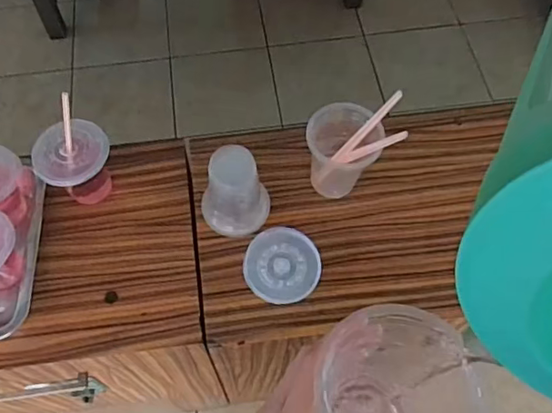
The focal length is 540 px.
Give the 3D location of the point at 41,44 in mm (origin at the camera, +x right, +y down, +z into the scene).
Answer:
(-728, -502, 1609)

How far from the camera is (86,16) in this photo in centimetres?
168.1

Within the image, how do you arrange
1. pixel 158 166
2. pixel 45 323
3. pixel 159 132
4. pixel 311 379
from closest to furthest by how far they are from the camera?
pixel 311 379 → pixel 45 323 → pixel 158 166 → pixel 159 132

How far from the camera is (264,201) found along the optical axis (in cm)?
71.0

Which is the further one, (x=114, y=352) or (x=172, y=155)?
(x=172, y=155)

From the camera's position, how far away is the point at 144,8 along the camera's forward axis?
66.36 inches

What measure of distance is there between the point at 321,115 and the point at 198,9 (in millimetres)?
1237

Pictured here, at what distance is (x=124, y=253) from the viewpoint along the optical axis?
0.69 m

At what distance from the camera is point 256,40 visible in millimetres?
1635

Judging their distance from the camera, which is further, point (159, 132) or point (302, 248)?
point (159, 132)

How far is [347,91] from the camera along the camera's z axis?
5.190 feet

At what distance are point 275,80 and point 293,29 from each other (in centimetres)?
17.9

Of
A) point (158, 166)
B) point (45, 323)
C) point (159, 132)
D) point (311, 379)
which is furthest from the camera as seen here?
point (159, 132)

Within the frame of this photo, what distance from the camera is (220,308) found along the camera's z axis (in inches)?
26.09

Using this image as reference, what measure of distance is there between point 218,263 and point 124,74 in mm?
1056

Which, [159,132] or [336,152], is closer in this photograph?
[336,152]

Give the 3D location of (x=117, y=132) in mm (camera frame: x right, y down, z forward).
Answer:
(-444, -207, 1479)

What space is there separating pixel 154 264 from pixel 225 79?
100.4cm

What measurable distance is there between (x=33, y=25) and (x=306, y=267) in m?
1.42

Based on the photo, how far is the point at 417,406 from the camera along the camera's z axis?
36.4 cm

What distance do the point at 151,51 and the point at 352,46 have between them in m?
0.61

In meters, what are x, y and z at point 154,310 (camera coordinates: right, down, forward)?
(-0.151, 0.129, 0.661)

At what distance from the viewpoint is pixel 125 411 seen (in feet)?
3.83
